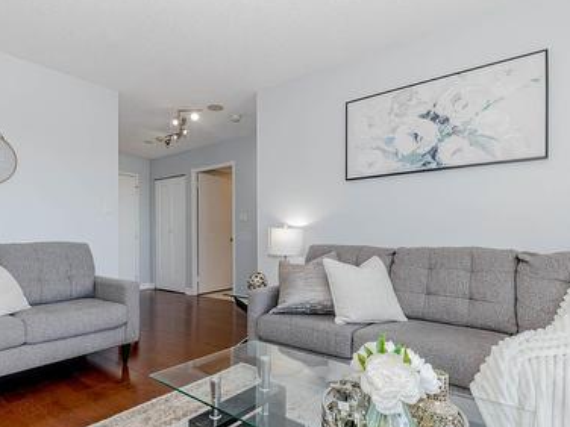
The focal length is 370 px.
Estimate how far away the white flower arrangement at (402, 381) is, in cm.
102.6
